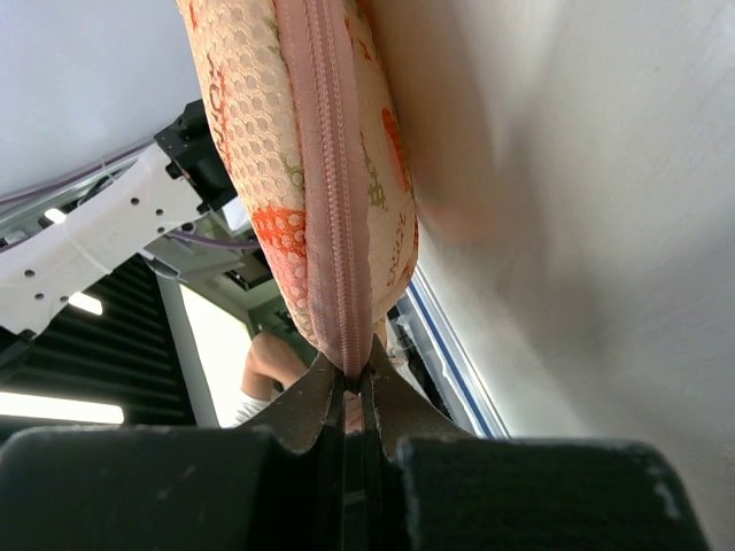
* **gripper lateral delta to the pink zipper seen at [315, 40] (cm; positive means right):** -0.5
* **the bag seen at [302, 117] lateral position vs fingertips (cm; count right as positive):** -0.7
